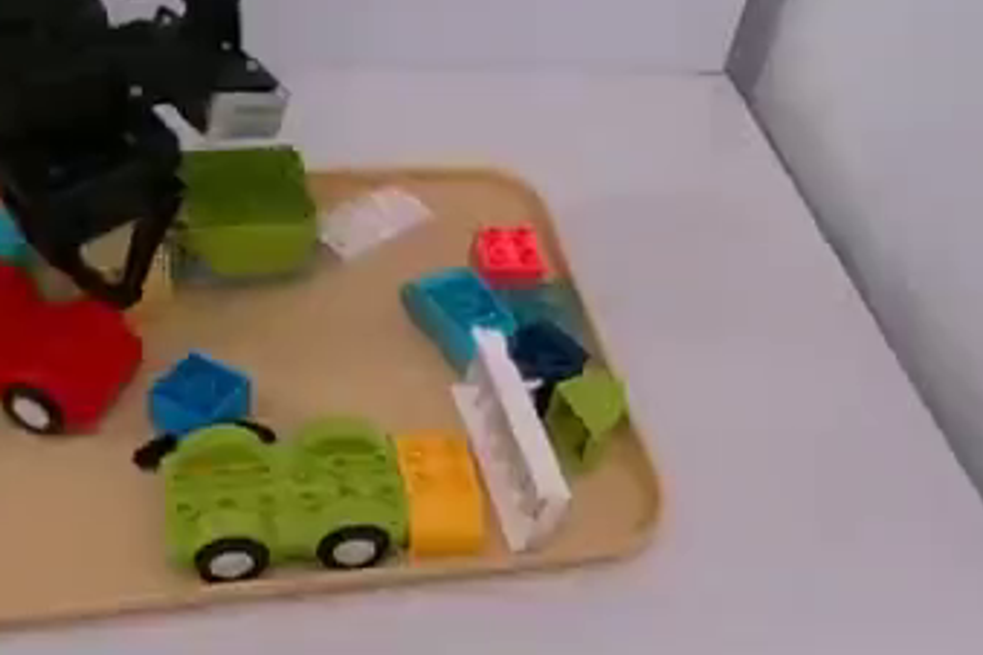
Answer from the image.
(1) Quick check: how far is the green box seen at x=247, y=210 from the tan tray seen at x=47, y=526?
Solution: ~18.1 centimeters
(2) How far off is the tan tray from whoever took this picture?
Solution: ~45.7 centimeters
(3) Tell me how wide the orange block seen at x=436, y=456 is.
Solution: ~2.9 centimeters
